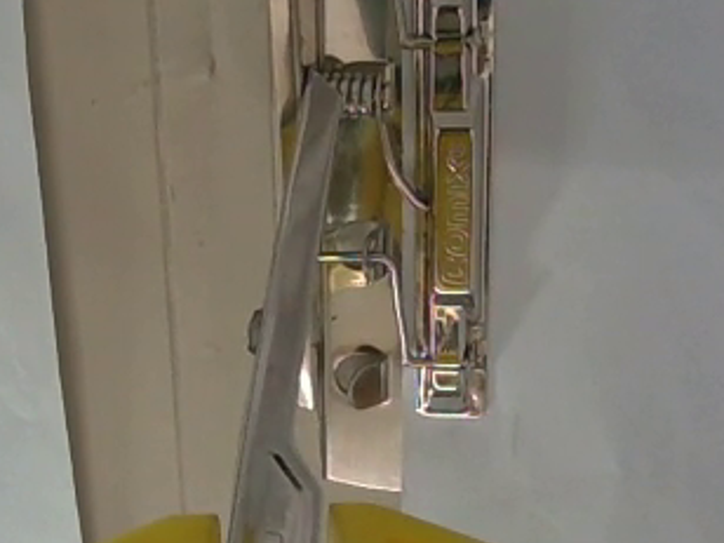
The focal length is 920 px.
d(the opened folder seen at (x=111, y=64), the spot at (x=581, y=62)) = 2.8 inches
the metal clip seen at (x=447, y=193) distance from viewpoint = 5.5 inches
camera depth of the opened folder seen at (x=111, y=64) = 5.5 inches
